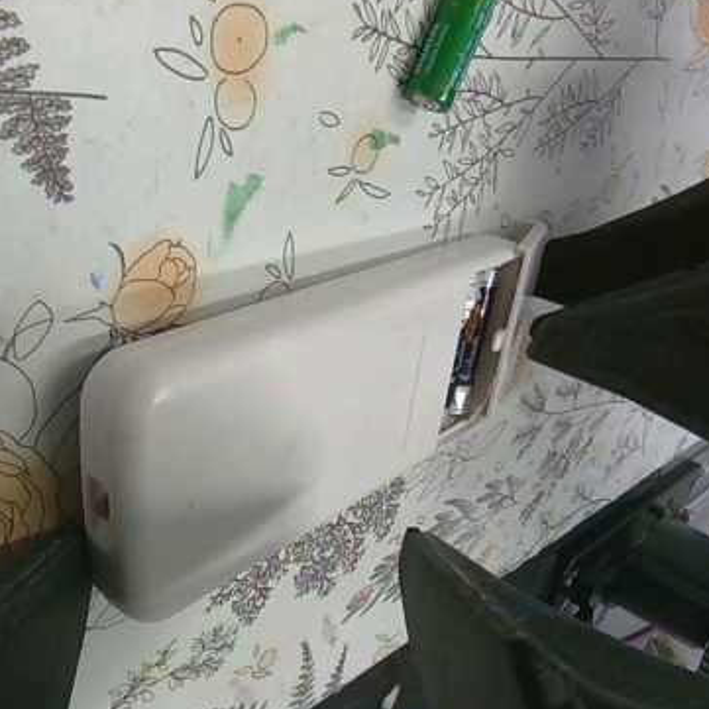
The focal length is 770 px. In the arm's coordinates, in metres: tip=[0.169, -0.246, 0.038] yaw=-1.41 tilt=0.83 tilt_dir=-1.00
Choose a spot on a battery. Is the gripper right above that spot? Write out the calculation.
Battery: pixel (464, 14)
Where the gripper would land: (232, 539)
Error right in the image ≈ 0.074 m
Error up in the image ≈ 0.086 m
Image right, in the arm's axes = (cos(yaw), sin(yaw)) = (cos(-1.41), sin(-1.41)) = (0.160, -0.987)
Image up, in the arm's axes = (-sin(yaw), cos(yaw)) = (0.987, 0.160)
Move = error right × image right + error up × image up = 0.074 × (0.160, -0.987) + 0.086 × (0.987, 0.160) = (0.097, -0.059) m
New position = tip + move = (0.169, -0.246) + (0.097, -0.059) = (0.266, -0.305) m
Distance to move = √(0.097² + (-0.059)²) = 0.114 m
Lined up (within 0.02 m)? 0.114 ≥ 0.02, so no
